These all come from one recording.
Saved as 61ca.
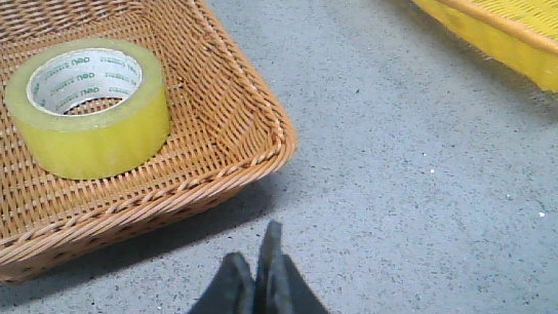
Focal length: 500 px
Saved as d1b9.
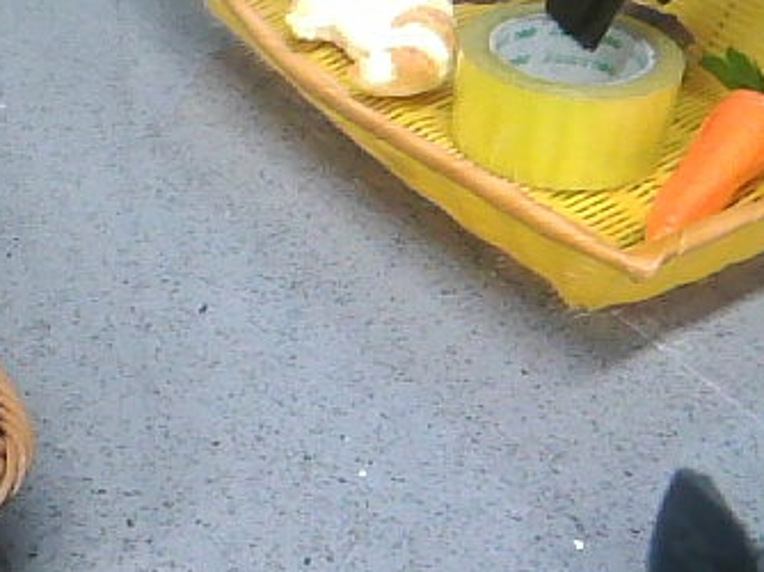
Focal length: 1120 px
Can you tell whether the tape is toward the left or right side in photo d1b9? Right.
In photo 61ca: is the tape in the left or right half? Left.
